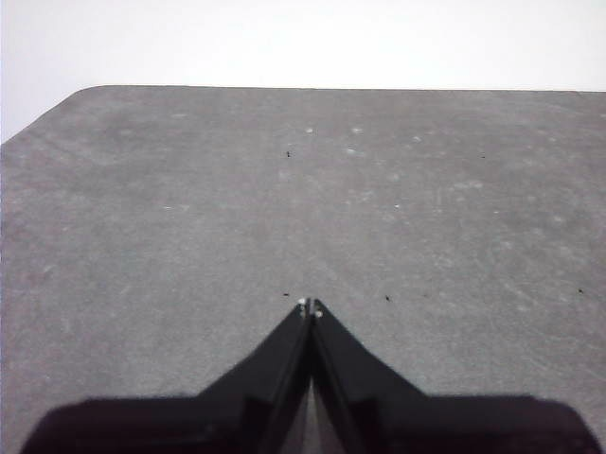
> How far does the surface at (36, 389) lie from the point of view of this shot (cm)?
24.5
> The surface at (6, 393) is it farther from camera than the surface at (317, 368)? (yes/no)
yes
> whats closer to the camera the surface at (106, 255) or the surface at (347, 327)
surface at (347, 327)
> Give me the range from the camera to the surface at (108, 361). (in cm)
26.1
> How far is the surface at (236, 283) located from the surface at (347, 327) (cm)?
9.2
> Depth of the surface at (236, 283) from the viewer (cm)?
32.3
